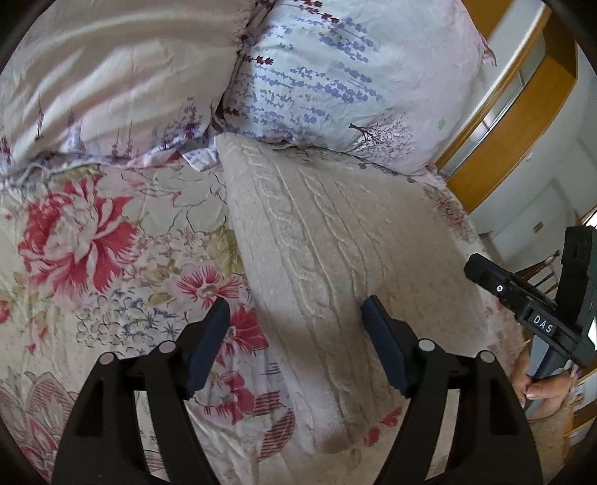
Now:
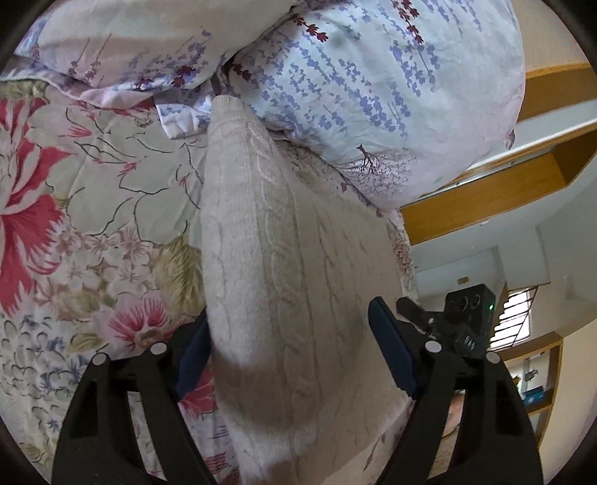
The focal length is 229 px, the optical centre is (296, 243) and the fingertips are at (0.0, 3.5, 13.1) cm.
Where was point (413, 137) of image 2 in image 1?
[388, 95]
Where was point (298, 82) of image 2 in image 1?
[272, 100]
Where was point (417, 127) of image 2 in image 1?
[385, 86]
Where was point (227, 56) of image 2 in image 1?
[213, 105]
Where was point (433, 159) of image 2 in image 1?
[420, 107]
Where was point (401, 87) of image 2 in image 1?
[348, 63]
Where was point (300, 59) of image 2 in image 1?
[264, 84]
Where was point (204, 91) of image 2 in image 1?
[211, 134]
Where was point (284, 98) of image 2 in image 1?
[269, 115]
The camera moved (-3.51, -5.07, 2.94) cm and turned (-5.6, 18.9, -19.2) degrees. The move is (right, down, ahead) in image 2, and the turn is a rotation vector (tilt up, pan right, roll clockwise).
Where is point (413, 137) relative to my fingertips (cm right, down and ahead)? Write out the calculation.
In image 1: (388, 95)
Lens distortion: too large to triangulate
Depth ≈ 21.4 cm
Right of the camera ≈ 13.2 cm
Down from the camera ≈ -12.0 cm
From the fingertips = (right, down, depth) − fingertips = (13.2, -12.0, 21.4) − (0.0, 3.5, 13.1) = (13.2, -15.5, 8.3) cm
Would the fingertips close on that exact spot? no
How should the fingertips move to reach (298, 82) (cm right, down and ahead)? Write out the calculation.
In image 1: (272, 100)
Lens distortion: too large to triangulate
Depth ≈ 14.9 cm
Right of the camera ≈ 0.1 cm
Down from the camera ≈ -12.8 cm
From the fingertips = (right, down, depth) − fingertips = (0.1, -12.8, 14.9) − (0.0, 3.5, 13.1) = (0.1, -16.3, 1.8) cm
Would the fingertips close on that exact spot? no
